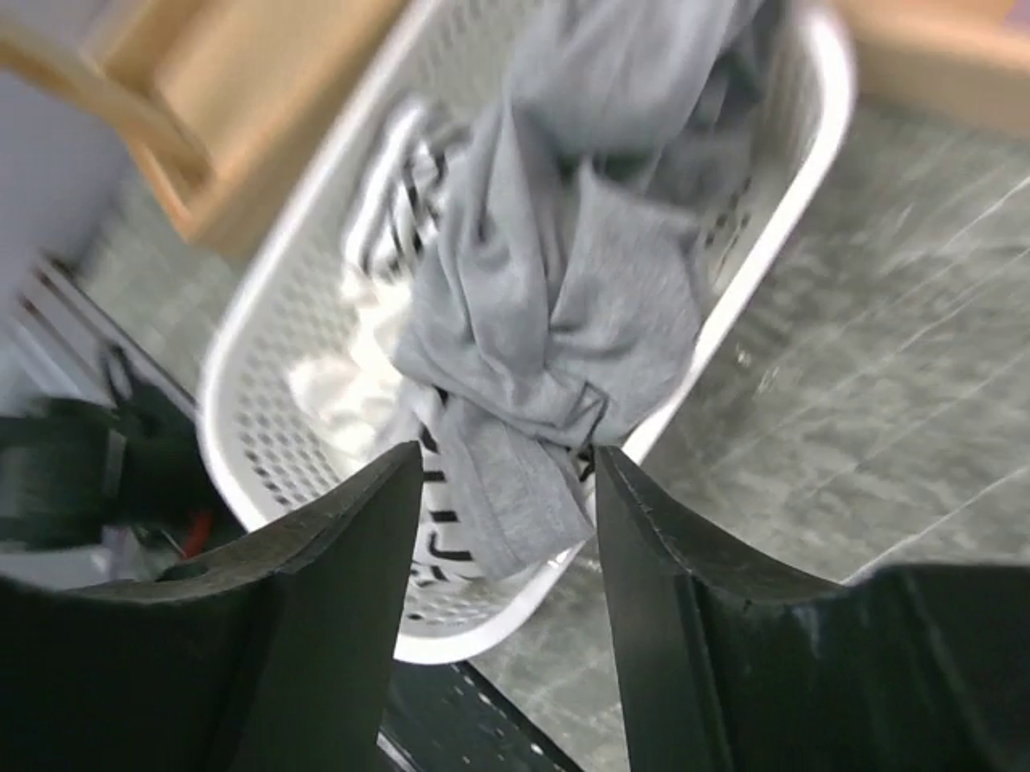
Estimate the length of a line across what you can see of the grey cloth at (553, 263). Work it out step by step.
True size ≈ 11.4 cm
Edges: (441, 230), (702, 308)
Size in pixels = √((702 - 441)² + (308 - 230)²) = 272 px
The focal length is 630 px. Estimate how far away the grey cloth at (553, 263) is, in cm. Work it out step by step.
Depth = focal length × true size / size in pixels = 630 × 11.4 / 272 = 26.4 cm
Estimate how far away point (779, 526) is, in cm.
31.5
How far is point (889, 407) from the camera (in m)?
0.305
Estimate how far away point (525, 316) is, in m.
0.262
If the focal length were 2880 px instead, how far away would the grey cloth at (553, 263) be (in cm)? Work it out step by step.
Depth = focal length × true size / size in pixels = 2880 × 11.4 / 272 = 120.7 cm
